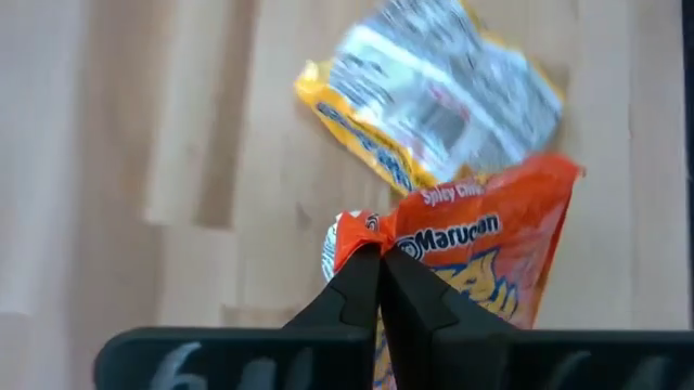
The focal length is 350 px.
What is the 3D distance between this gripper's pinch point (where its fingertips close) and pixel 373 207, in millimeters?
92

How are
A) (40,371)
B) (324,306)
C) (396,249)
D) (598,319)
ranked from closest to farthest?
1. (324,306)
2. (396,249)
3. (40,371)
4. (598,319)

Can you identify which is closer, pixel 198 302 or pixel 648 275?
pixel 198 302

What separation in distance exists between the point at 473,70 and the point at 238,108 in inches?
4.90

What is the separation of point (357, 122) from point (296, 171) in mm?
45

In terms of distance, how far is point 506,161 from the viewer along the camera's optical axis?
178 mm

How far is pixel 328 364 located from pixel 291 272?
0.515 ft

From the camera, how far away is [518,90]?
0.620 ft

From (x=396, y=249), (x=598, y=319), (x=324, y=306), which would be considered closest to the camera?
(x=324, y=306)

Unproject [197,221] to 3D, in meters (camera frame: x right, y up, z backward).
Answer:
(-0.078, -0.012, -0.180)

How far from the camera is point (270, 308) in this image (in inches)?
7.28

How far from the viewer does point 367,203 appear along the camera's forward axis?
0.20 metres

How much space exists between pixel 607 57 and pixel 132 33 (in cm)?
30.2

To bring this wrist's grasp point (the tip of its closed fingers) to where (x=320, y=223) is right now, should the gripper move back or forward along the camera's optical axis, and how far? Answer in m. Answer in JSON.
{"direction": "forward", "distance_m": 0.084}

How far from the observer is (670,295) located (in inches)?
9.49

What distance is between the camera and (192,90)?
0.606 feet

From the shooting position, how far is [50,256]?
165 millimetres

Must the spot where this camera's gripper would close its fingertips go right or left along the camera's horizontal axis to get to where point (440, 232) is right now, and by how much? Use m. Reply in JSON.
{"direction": "right", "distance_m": 0.021}

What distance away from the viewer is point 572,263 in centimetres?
22.6

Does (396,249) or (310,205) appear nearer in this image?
(396,249)

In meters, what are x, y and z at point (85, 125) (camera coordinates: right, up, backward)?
(-0.131, 0.036, -0.173)

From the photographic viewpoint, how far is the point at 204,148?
18.4 cm

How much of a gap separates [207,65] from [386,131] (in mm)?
103

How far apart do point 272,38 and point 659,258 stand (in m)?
0.29

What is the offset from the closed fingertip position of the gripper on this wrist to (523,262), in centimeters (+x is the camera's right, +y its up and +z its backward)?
(5.7, -0.6, -2.5)

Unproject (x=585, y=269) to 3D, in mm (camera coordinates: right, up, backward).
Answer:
(154, -46, -228)

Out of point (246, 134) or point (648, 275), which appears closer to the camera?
point (246, 134)
